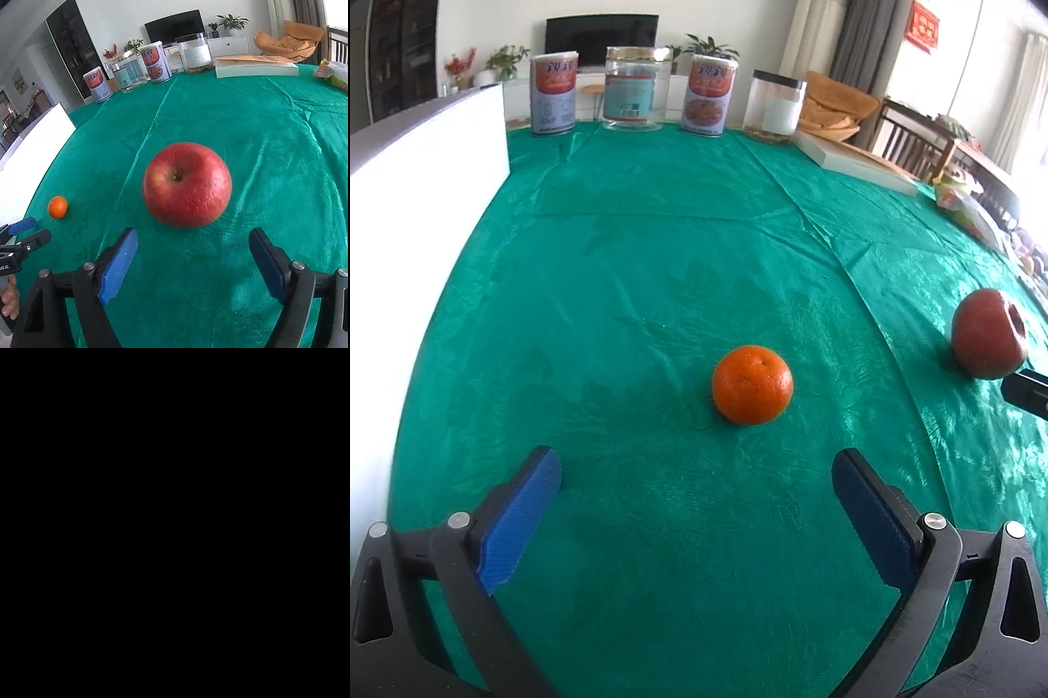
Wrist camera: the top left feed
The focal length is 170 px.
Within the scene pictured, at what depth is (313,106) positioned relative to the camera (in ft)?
0.650

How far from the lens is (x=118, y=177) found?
220mm

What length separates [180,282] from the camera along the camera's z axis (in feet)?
0.374

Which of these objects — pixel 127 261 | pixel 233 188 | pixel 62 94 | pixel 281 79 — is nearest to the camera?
pixel 127 261

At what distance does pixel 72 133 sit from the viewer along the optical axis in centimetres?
42.0

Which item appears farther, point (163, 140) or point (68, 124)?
point (68, 124)

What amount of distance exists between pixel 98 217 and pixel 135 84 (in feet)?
1.409

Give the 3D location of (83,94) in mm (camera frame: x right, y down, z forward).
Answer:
(-1903, -1651, 2965)

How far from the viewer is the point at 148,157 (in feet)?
0.740

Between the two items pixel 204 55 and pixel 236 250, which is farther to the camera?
pixel 204 55

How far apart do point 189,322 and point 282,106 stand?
0.295m

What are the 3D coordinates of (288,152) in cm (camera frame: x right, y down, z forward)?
(12.5, -2.6, 16.0)

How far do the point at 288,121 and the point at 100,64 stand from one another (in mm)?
3387

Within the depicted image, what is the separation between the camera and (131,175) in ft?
0.702

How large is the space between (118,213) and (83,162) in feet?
0.524

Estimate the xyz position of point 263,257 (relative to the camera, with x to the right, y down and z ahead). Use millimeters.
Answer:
(47, 45, 77)

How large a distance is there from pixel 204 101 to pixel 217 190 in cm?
22.7

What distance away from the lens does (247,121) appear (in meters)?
0.215

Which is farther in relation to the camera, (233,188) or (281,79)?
(281,79)

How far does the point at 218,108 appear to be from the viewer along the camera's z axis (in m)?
0.257

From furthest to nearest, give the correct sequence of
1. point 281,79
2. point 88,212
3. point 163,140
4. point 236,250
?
point 281,79, point 163,140, point 88,212, point 236,250

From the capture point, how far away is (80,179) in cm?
25.1

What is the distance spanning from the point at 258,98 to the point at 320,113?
109mm
